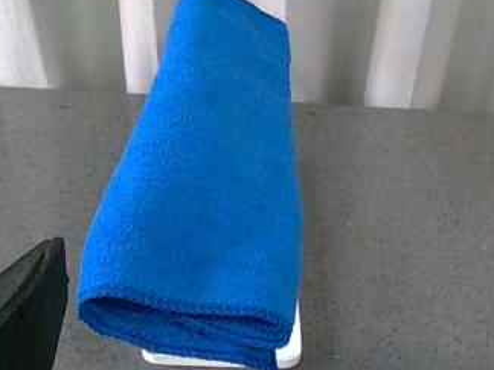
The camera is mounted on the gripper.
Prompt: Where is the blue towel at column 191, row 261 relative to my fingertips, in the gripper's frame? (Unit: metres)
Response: 0.038 meters left, 0.127 meters down, 0.144 meters forward

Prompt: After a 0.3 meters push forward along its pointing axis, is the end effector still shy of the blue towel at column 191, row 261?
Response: no

